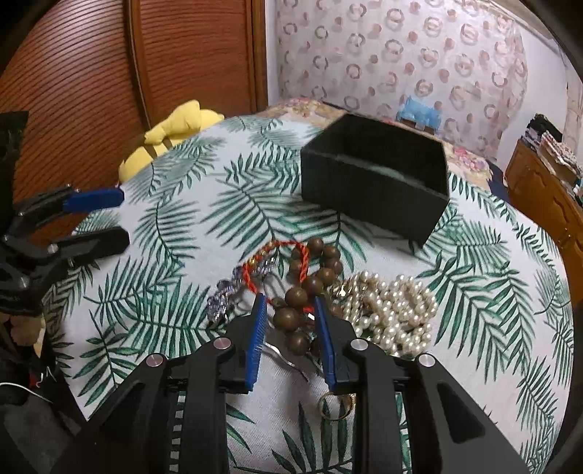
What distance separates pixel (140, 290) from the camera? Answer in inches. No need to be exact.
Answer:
6 in, roughly.
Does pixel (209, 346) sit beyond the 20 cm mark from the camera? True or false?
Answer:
false
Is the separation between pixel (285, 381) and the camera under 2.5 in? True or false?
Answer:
false
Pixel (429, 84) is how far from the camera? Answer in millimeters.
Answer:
Pixel (429, 84) sits about 1230 mm away.
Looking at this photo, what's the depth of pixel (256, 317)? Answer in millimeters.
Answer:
Somewhere near 98 mm.
